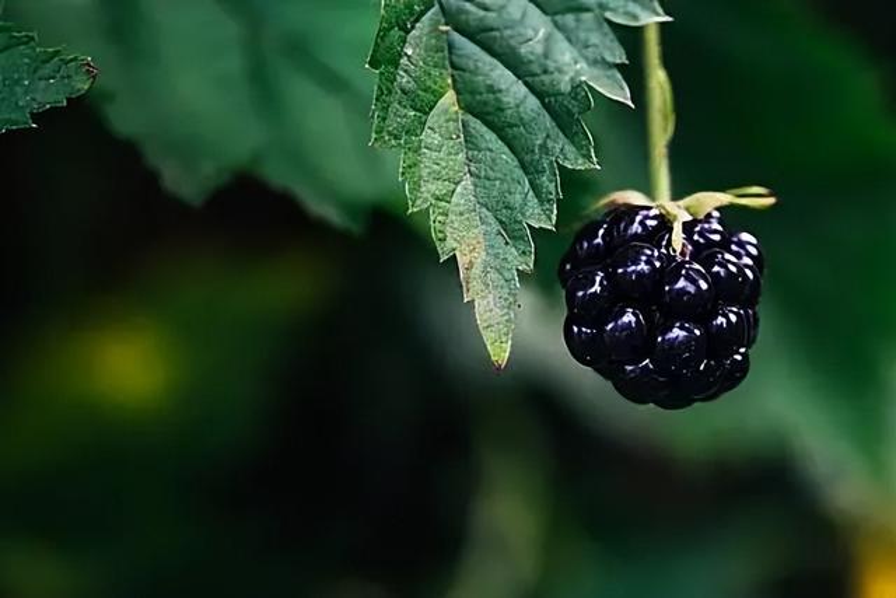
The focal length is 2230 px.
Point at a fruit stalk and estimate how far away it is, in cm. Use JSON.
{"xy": [658, 115], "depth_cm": 21.5}
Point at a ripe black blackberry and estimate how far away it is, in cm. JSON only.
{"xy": [662, 306], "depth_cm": 20.2}
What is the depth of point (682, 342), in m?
0.200
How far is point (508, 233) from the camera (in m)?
0.189
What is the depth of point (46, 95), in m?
0.185
